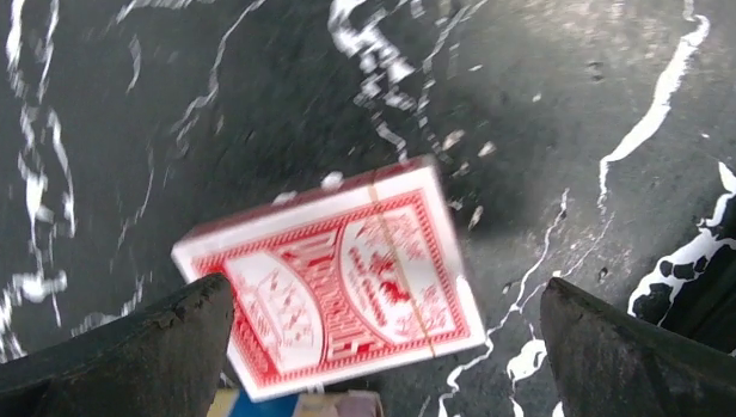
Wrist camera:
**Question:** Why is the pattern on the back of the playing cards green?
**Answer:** The pattern on the cards is actually red, not green.

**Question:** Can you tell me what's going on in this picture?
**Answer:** A red and white deck of playing cards lies on a black, white-veined surface between two dark gripper fingers, with a partly visible blue and tan item at the bottom edge.

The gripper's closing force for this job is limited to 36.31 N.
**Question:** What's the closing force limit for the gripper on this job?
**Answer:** The closing force is limited to 36.31 N.

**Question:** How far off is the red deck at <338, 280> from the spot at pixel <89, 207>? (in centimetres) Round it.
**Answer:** roughly 10 centimeters

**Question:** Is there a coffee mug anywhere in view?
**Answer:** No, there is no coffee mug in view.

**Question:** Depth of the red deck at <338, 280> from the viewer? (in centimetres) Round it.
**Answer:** roughly 17 centimeters

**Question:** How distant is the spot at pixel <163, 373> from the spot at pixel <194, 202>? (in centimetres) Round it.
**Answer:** roughly 9 centimeters

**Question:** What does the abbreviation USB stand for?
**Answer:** Universal Serial Bus

